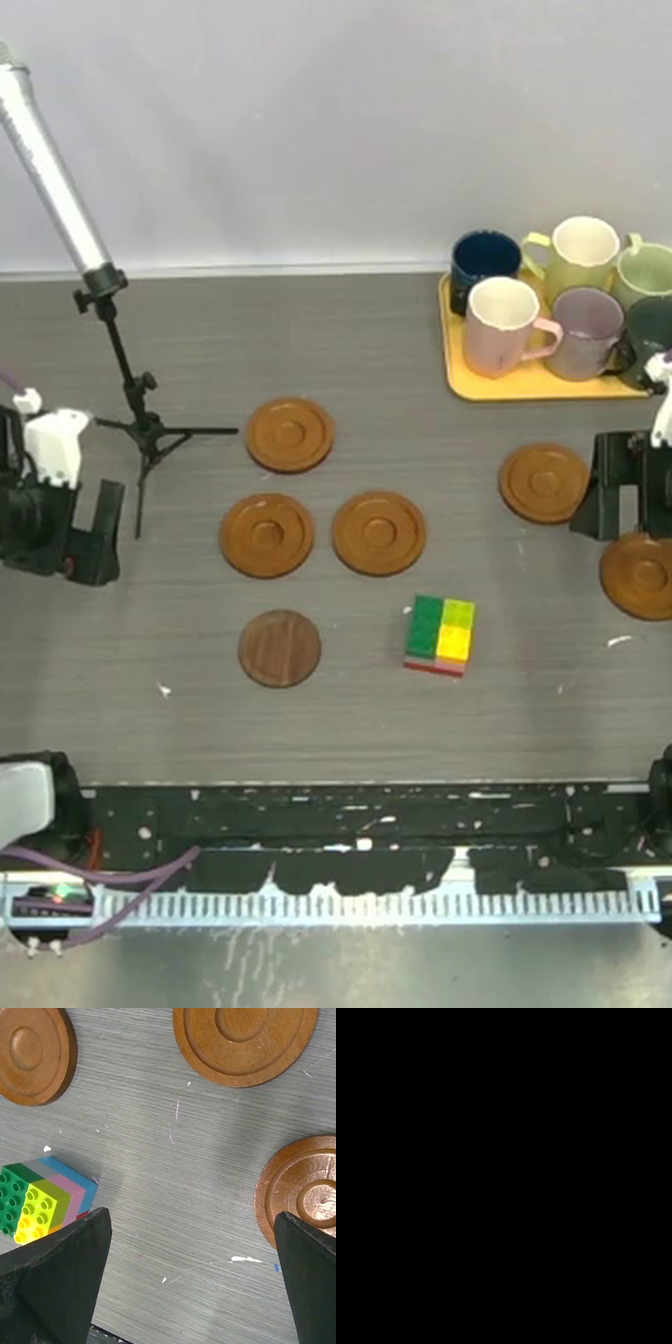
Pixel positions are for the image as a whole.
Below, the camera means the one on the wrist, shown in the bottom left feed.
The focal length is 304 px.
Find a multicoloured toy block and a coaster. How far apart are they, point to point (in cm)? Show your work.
Multicoloured toy block: at (40, 1195), depth: about 26.1 cm
Coaster: at (330, 1191), depth: about 23.9 cm
Offset in the image plane: about 24.1 cm
Depth offset = 26.1 - 23.9 = 2.2 cm
Total distance = sqrt(offset in the image plane^2 + depth offset^2) = sqrt(24.1^2 + 2.2^2) = 24.2 cm
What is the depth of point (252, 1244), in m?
0.275
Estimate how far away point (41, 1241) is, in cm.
10.0
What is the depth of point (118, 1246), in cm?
32.0
